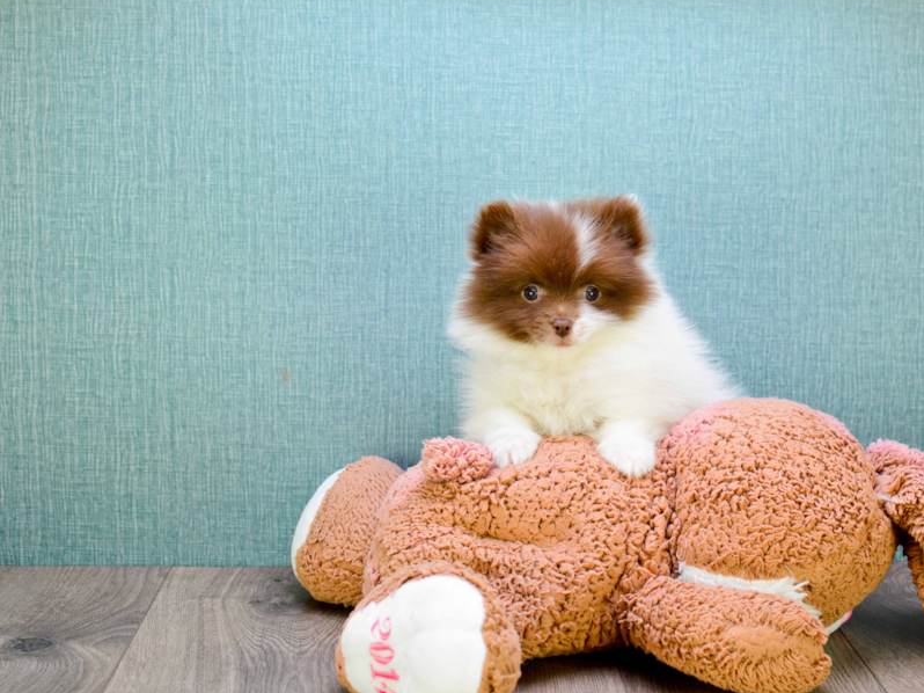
| the pomeranian puppy width | 0.130 m |
| distance camera to the brown teddy bear | 0.618 m |
